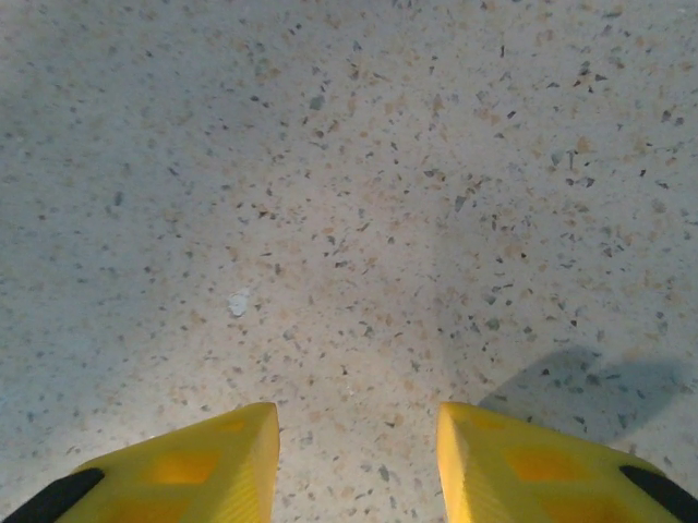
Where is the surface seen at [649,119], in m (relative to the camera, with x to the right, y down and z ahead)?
(0.075, -0.037, 0.106)

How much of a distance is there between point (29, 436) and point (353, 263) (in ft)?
0.544

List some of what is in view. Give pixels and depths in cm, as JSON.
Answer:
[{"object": "speckled table", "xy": [382, 163], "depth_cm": 12.8}]

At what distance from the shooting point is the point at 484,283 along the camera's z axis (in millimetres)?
121

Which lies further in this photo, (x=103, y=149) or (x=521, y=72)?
(x=103, y=149)

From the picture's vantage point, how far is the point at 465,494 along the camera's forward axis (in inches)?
2.86

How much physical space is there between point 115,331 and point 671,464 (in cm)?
18.4

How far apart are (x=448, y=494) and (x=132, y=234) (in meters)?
0.138

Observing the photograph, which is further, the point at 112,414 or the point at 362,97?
the point at 112,414

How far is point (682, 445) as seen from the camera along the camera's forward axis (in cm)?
10.8

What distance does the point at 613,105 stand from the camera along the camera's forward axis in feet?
0.357

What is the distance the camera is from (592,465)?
0.207 feet

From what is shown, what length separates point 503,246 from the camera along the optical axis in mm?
119

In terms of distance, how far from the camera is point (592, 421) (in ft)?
0.374

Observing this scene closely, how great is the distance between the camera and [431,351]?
12.7 cm

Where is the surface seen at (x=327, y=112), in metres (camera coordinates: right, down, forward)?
(-0.007, -0.048, 0.133)

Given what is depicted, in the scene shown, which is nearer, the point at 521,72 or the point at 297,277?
the point at 521,72

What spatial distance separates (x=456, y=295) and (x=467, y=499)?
62 millimetres
